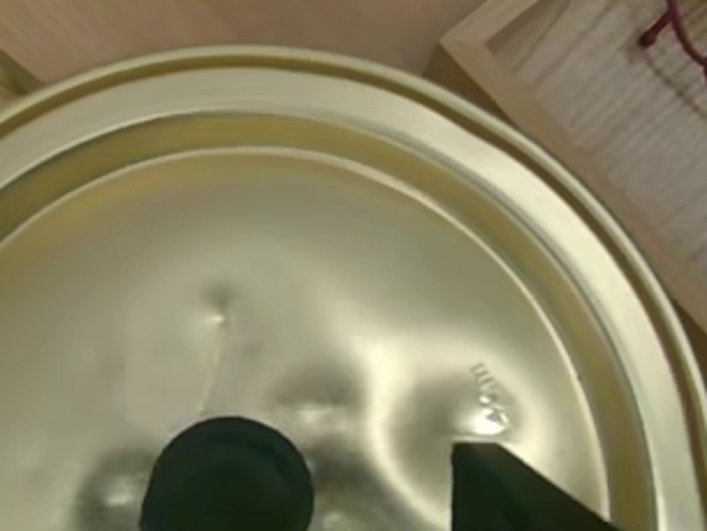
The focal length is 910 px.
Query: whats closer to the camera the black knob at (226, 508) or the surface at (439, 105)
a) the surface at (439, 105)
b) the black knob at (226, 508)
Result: b
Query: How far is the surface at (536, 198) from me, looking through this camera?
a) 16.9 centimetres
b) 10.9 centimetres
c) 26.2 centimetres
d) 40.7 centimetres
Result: a
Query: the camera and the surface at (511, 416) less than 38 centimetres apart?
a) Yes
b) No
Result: a
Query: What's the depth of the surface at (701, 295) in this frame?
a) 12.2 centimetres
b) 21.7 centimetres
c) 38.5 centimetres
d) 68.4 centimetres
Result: b
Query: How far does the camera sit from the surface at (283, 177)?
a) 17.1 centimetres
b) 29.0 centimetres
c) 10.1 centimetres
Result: a
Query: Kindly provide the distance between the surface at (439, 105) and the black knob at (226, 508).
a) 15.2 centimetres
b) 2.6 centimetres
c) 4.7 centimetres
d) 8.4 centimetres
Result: d
